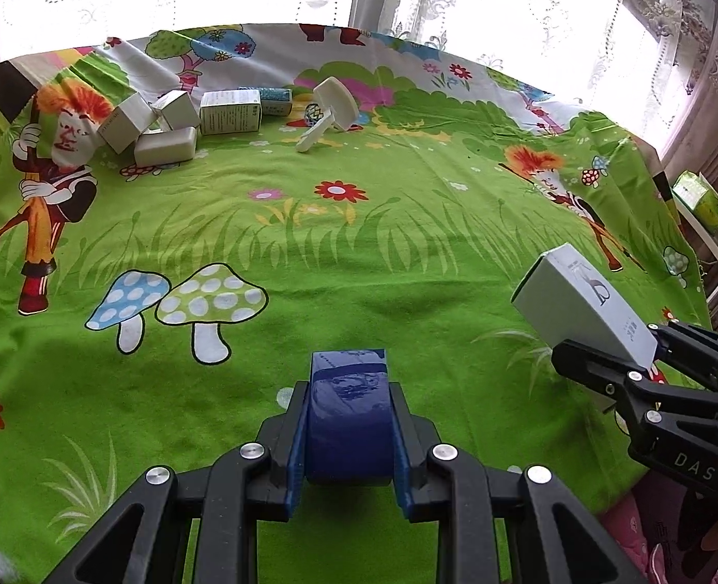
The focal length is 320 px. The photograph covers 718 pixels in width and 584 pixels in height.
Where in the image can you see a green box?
[700, 198]

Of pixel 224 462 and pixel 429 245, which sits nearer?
pixel 224 462

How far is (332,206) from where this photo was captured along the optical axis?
0.756 feet

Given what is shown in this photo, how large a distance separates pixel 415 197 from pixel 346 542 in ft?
0.816

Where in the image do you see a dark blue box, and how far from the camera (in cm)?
[349,410], 9.7 cm

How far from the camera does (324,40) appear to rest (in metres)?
0.385

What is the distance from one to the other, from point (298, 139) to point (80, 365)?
0.985 feet

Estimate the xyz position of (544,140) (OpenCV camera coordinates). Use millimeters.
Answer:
(318, -261, 436)

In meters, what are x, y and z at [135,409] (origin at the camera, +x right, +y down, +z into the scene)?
(-0.097, 0.050, 0.107)

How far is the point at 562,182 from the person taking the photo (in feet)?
1.312

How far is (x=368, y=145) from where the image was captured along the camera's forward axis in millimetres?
332

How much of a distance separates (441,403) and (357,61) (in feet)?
1.617

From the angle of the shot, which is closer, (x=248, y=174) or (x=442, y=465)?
(x=442, y=465)

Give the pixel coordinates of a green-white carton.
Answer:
(230, 113)

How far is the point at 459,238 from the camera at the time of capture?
0.230m

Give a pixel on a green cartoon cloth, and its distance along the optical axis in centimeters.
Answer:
[351, 239], 20.7 centimeters

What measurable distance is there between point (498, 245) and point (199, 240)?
22.0 centimetres

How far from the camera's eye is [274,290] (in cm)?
16.3

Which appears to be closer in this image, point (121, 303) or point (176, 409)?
point (176, 409)

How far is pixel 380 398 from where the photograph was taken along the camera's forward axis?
100 millimetres

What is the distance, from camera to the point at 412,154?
13.13 inches
